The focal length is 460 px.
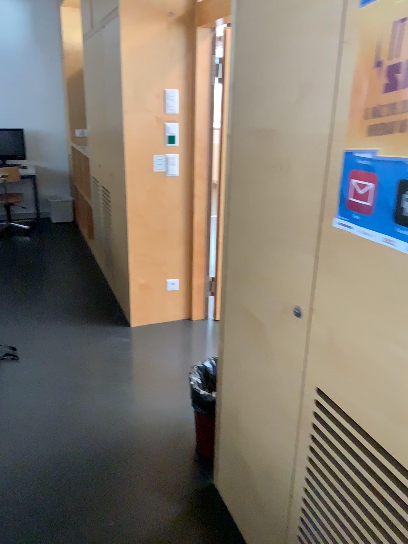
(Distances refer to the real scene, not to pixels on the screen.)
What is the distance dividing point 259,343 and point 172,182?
194 centimetres

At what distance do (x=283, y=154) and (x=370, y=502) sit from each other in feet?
2.83

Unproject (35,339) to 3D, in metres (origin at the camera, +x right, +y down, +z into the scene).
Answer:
(-1.16, 0.46, 3.19)

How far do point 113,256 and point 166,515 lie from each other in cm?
217

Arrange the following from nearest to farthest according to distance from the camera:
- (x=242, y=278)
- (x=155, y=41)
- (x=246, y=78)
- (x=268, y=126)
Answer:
(x=268, y=126)
(x=246, y=78)
(x=242, y=278)
(x=155, y=41)

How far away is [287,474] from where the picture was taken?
1373 mm

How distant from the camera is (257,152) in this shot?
4.45 ft

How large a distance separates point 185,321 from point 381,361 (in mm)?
2652

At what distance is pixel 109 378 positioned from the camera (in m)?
2.77

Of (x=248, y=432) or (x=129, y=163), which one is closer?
(x=248, y=432)

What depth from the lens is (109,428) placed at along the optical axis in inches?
92.3

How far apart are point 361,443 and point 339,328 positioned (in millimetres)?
260

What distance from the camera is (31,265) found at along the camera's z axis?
456 cm

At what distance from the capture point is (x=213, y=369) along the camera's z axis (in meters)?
1.91

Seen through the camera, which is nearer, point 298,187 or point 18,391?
point 298,187

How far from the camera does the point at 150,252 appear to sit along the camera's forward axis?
10.8ft

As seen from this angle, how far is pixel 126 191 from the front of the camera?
311cm

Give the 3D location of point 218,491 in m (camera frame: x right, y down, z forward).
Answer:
(0.06, 0.92, 1.96)

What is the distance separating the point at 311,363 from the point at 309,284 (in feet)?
0.68

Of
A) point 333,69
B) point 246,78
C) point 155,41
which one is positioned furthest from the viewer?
point 155,41

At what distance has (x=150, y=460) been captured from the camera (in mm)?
2139

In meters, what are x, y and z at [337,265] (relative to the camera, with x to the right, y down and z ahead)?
(0.31, -0.02, 1.06)

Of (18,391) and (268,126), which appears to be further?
(18,391)
